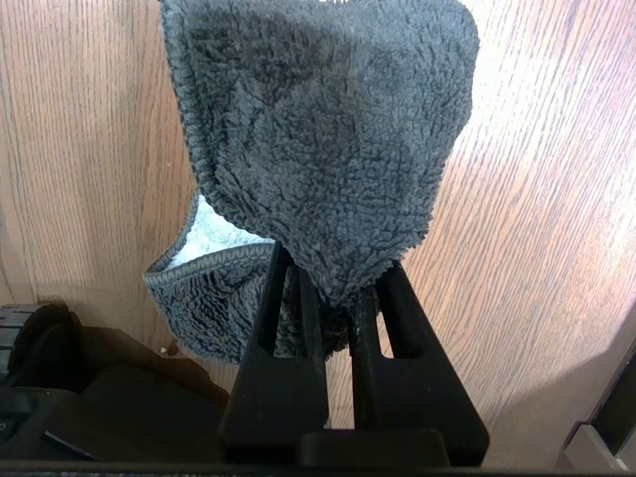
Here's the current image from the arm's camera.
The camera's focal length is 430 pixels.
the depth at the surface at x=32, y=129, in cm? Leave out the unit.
40.5
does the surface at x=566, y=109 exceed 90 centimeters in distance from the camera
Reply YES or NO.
NO
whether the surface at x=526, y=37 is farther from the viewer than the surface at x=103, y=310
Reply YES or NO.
NO
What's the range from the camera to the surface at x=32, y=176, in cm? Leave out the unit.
42.4
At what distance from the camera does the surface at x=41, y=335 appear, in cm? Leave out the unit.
42.7
